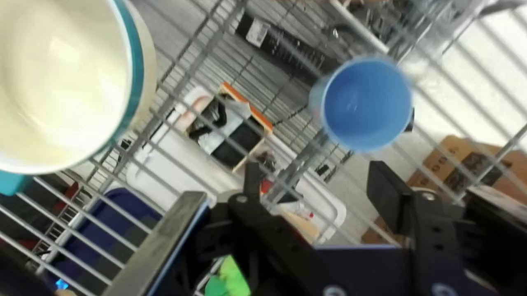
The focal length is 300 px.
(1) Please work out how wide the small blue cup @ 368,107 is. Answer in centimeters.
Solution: Probably around 5.1 centimeters.
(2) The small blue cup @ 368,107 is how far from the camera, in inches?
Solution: I'd say 7.4 inches.
